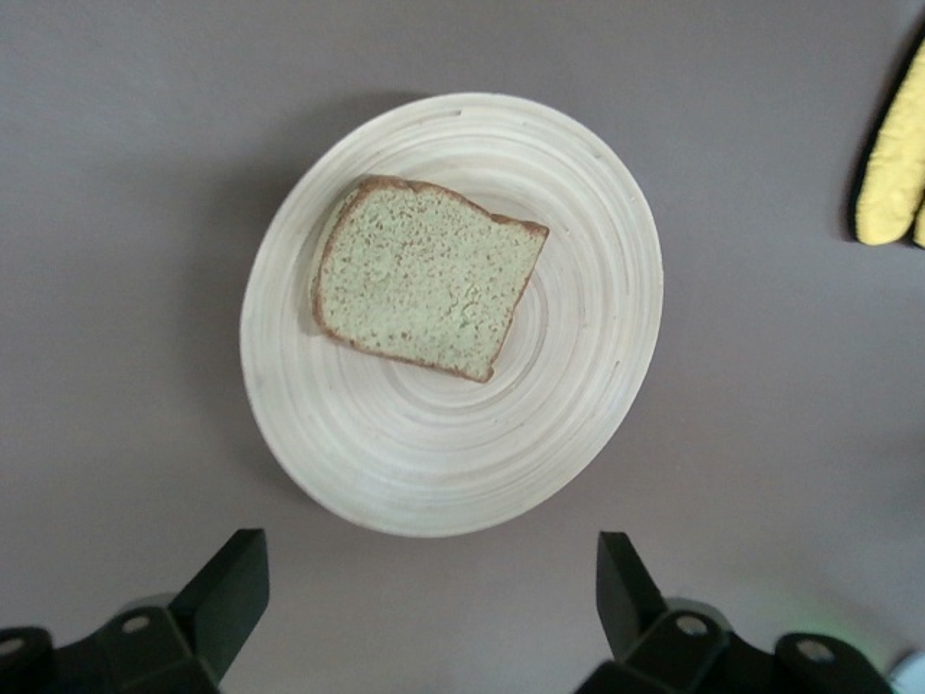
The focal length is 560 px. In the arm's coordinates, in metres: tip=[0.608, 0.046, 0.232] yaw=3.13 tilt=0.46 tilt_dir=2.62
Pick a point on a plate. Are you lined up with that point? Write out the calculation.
Plate: at (415, 451)
Where the gripper would land: (312, 360)
Offset right in the image ≈ 0.067 m
Offset up in the image ≈ -0.084 m
Image right, in the arm's axes = (cos(yaw), sin(yaw)) = (cos(3.13), sin(3.13)) = (-1.000, 0.012)
Image up, in the arm's axes = (-sin(yaw), cos(yaw)) = (-0.012, -1.000)
Move = offset right · image right + offset up · image up = 0.067 · (-1.000, 0.012) + (-0.084) · (-0.012, -1.000) = (-0.066, 0.085) m
Target = tip + move = (0.608, 0.046) + (-0.066, 0.085) = (0.542, 0.131) m
Length of the move = √((-0.066)² + 0.085²) = 0.108 m
Lined up (within 0.02 m)? 0.108 ≥ 0.02, so no
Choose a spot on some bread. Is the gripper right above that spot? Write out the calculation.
Bread: at (422, 275)
Where the gripper would land: (312, 360)
Offset right in the image ≈ 0.069 m
Offset up in the image ≈ 0.050 m
Image right, in the arm's axes = (cos(yaw), sin(yaw)) = (cos(3.13), sin(3.13)) = (-1.000, 0.012)
Image up, in the arm's axes = (-sin(yaw), cos(yaw)) = (-0.012, -1.000)
Move = offset right · image right + offset up · image up = 0.069 · (-1.000, 0.012) + 0.050 · (-0.012, -1.000) = (-0.070, -0.049) m
Target = tip + move = (0.608, 0.046) + (-0.070, -0.049) = (0.538, -0.003) m
Length of the move = √((-0.070)² + (-0.049)²) = 0.085 m
Lined up (within 0.02 m)? 0.085 ≥ 0.02, so no
